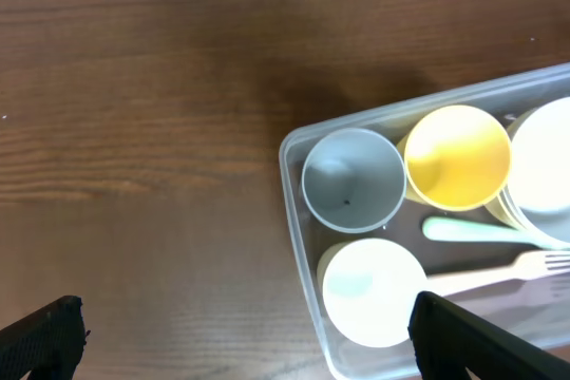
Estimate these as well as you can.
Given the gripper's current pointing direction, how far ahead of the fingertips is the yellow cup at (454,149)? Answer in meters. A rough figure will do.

In the pointing direction, the distance still to close between the jaws and the yellow cup at (454,149) is 0.19 m.

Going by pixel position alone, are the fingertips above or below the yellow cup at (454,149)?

In the image, the fingertips are below the yellow cup at (454,149).

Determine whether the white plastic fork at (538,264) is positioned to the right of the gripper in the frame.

yes

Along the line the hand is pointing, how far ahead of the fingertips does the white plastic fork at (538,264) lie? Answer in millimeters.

The remaining forward travel before the fingers are even with the white plastic fork at (538,264) is 187 mm.

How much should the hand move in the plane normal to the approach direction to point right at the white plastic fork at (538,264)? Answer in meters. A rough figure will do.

The alignment correction needed for the white plastic fork at (538,264) in the end effector's frame is 0.28 m to the right and 0.13 m down.

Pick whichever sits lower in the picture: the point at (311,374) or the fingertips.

The point at (311,374) is lower in the picture.

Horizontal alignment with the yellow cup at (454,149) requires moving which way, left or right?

Relative to the gripper, the yellow cup at (454,149) is on the right.

